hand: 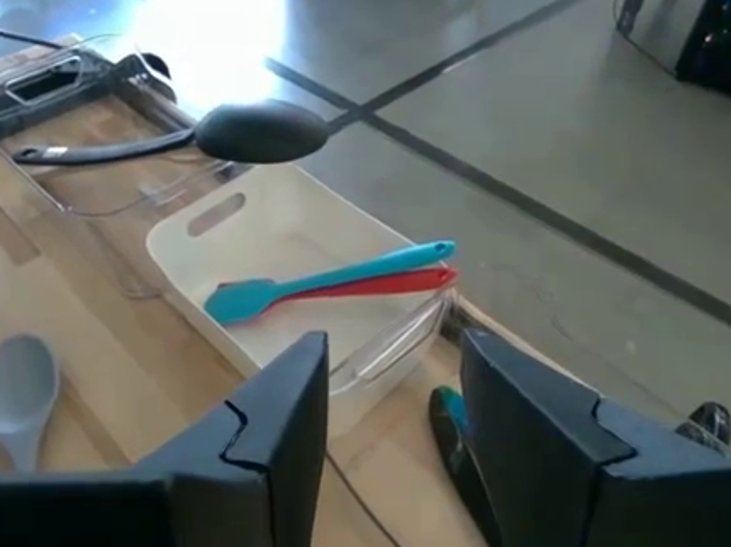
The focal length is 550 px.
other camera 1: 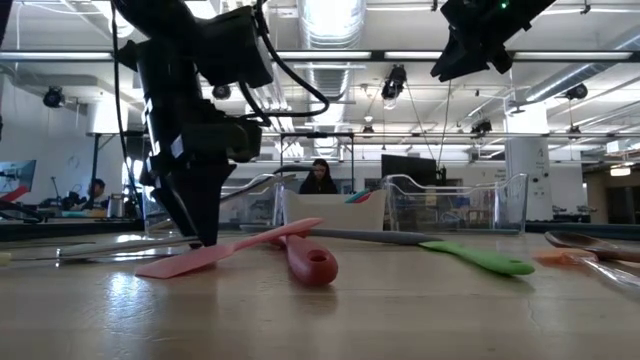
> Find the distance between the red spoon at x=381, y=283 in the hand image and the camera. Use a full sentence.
Along the camera's viewing axis, the red spoon at x=381, y=283 in the hand image is 1.3 feet out.
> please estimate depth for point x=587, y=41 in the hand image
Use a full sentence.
The estimated depth of point x=587, y=41 in the hand image from the camera is 8.4 feet.
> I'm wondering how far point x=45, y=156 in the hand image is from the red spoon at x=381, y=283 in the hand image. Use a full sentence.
The distance from the red spoon at x=381, y=283 in the hand image to point x=45, y=156 in the hand image is 1.2 feet.
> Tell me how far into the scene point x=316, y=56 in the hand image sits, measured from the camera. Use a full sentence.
The camera sees point x=316, y=56 in the hand image at a depth of 8.0 feet.
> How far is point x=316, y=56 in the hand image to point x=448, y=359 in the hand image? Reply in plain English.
Straight-line distance, point x=316, y=56 in the hand image to point x=448, y=359 in the hand image: 7.5 feet.
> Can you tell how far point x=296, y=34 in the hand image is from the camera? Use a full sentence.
Looking through the camera, point x=296, y=34 in the hand image is about 8.5 feet away.
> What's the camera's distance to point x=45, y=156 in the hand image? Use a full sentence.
The distance between the lens and point x=45, y=156 in the hand image is 1.7 feet.
